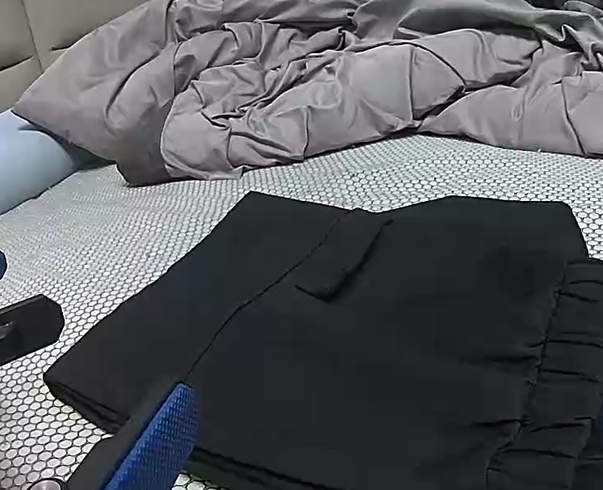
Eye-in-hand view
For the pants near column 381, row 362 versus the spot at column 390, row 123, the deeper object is the spot at column 390, row 123.
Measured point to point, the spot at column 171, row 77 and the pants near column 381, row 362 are 81.5 cm apart.
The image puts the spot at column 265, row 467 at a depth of 20.7 cm.
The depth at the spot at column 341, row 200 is 59.2 cm.
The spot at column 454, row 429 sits 19.8 cm from the camera.
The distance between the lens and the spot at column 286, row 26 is 94.2 cm.
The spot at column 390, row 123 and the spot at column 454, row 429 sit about 60.0 cm from each other.
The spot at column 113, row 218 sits 68.8 cm from the camera.
